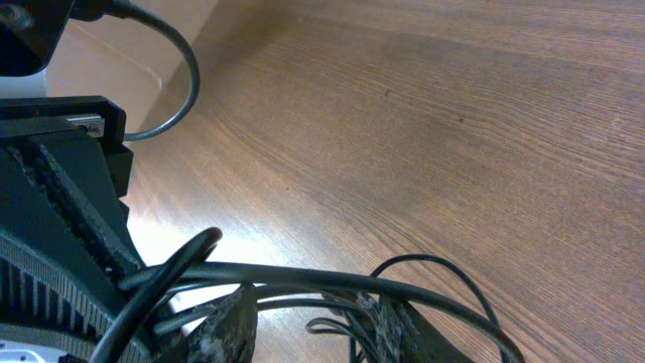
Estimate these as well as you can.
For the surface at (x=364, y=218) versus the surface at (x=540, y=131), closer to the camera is the surface at (x=540, y=131).
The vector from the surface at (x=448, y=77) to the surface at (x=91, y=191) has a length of 412 mm.
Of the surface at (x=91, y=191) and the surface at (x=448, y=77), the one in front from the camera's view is the surface at (x=91, y=191).
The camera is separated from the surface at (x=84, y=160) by 110 mm.
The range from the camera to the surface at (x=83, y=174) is 107 mm.
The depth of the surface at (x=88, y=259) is 93 mm.
